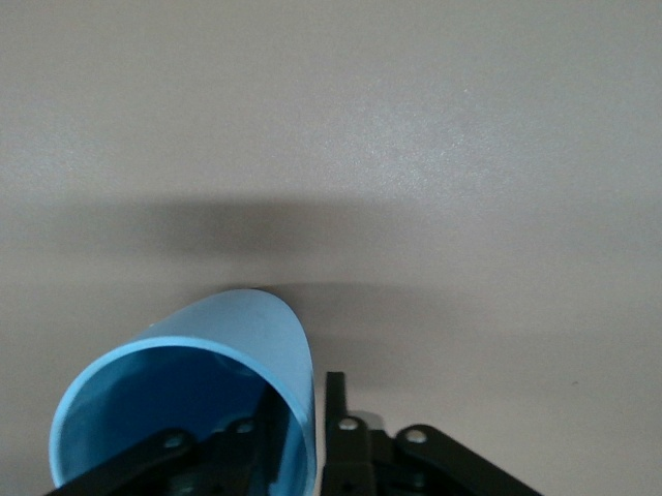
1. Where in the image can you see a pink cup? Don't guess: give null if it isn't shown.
null
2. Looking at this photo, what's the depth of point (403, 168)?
20.6 centimetres
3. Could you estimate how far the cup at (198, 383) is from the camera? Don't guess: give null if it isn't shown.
19.8 centimetres
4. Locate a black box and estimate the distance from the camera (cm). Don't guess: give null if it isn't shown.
null
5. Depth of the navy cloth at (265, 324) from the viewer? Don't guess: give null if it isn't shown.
null
